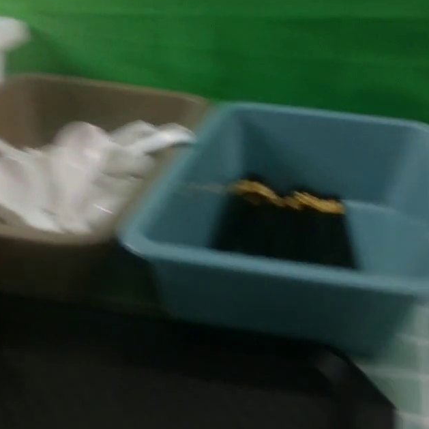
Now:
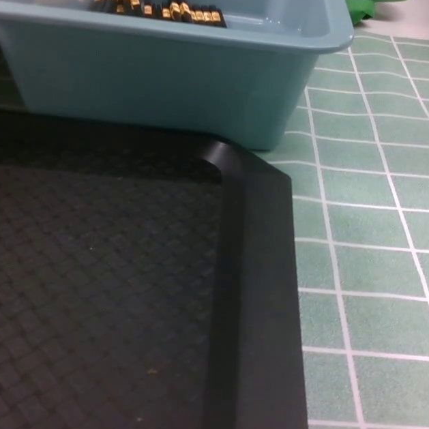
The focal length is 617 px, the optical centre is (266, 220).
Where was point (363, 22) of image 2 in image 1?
out of view
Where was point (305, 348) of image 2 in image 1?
out of view
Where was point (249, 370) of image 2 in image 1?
out of view
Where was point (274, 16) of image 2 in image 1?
[392, 205]
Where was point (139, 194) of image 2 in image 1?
[262, 410]
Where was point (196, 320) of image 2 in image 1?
out of view
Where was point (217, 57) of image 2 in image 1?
[338, 294]
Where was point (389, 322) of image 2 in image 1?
out of view
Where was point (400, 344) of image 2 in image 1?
out of view
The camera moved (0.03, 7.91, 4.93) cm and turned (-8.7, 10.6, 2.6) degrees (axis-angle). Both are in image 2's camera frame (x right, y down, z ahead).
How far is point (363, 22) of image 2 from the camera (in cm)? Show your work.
Match in image 1: out of view, so can't triangulate
Estimated depth: about 64.2 cm
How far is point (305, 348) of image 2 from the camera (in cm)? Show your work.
Match in image 1: out of view, so can't triangulate
Estimated depth: about 28.4 cm
